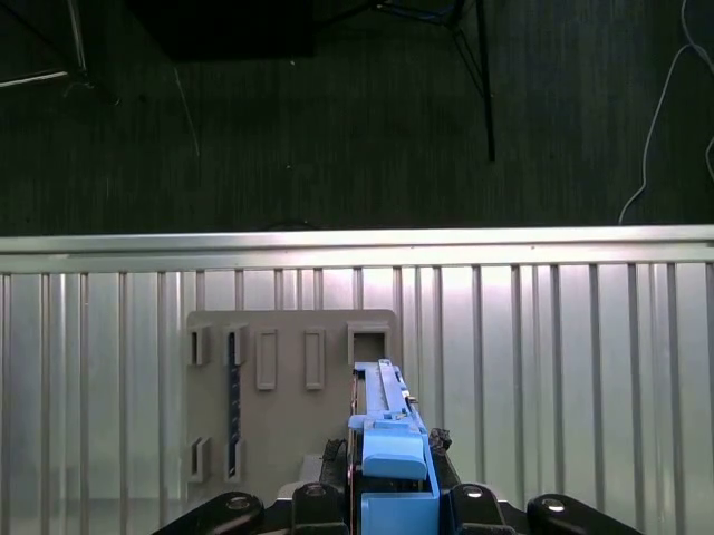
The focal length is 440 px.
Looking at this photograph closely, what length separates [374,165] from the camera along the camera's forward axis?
127.5cm

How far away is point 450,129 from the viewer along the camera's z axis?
128.1 centimetres

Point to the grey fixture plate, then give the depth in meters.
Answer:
(289,389), 0.427 meters

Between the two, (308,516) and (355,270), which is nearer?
(308,516)

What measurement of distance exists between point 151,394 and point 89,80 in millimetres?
1087

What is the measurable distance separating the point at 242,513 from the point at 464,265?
0.38 m

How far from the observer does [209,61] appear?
128.5cm

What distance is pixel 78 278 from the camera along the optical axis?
1.449 feet

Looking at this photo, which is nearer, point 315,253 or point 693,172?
point 315,253

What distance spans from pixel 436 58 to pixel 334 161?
43.1cm

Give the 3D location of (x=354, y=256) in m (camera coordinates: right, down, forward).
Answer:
(-0.003, -0.016, 0.442)

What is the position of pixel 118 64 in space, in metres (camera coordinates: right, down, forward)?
(-0.703, -0.615, 1.287)

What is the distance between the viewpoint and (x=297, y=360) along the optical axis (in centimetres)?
42.7

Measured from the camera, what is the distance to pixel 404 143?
1.28 meters

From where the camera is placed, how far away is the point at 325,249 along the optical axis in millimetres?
443

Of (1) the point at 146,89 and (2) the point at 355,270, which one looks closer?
(2) the point at 355,270

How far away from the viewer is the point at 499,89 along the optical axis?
1.29m

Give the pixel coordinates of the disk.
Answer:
(386, 406)

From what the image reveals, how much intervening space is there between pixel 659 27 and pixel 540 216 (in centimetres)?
68.9
